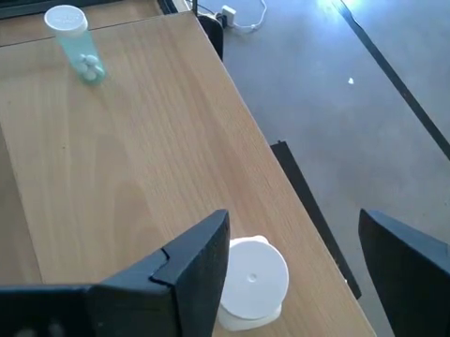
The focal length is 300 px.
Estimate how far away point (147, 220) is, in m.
0.230
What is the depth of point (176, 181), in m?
0.246
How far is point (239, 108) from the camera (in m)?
0.285
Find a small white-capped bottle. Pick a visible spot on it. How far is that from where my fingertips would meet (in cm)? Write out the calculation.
Where the fingertips would meet: at (299, 221), depth ≈ 10.9 cm
Small white-capped bottle: at (65, 19), depth ≈ 21.8 cm
Forward = object depth − fingertip depth = 21.8 − 10.9 = 10.9 cm
Right of the fingertips ≈ -15.9 cm
Down from the fingertips ≈ -12.8 cm
Distance = √(forward² + right² + down²) = √(10.9² + (-15.9)² + (-12.8)²) = 23.1 cm
